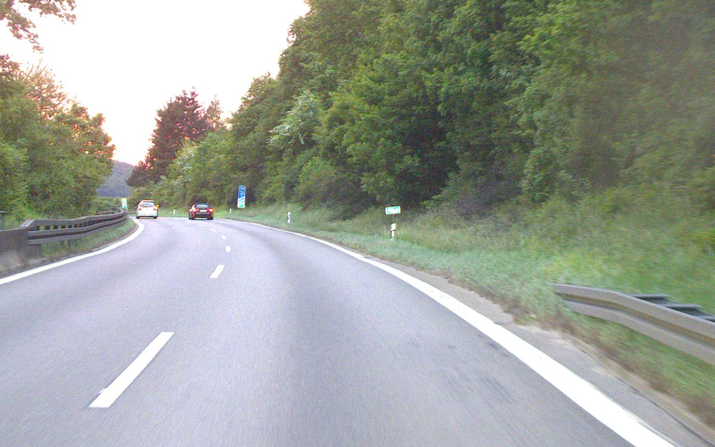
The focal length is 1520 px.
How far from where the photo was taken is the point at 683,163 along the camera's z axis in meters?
32.7

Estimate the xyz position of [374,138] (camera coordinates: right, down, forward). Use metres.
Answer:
(0.77, -3.94, 70.59)

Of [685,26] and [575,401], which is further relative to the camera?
[685,26]

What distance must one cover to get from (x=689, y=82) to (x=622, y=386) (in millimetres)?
20998

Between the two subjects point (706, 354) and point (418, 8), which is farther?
point (418, 8)

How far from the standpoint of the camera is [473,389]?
12.8 meters

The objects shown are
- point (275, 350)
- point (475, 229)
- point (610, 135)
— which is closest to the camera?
point (275, 350)

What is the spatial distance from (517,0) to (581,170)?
11.5 m

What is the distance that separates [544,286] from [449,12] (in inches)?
1689

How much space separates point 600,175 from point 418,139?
25.7m

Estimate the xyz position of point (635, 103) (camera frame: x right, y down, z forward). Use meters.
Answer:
(6.63, -2.83, 36.32)

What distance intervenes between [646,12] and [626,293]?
60.5ft

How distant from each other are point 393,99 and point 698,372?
58090mm

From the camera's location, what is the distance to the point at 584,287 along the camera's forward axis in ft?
61.5

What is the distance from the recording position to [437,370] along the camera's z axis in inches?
562

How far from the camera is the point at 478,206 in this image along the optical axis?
5558 centimetres

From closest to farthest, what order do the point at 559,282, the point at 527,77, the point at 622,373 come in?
the point at 622,373 < the point at 559,282 < the point at 527,77

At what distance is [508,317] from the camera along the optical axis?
2031 centimetres

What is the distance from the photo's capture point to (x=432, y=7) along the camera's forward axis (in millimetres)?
63586

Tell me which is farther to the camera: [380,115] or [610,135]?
[380,115]

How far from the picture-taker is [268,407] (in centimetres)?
1155

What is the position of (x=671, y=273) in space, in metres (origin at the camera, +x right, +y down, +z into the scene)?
(4.35, 0.69, 21.12)

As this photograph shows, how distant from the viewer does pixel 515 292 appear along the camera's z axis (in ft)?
74.2
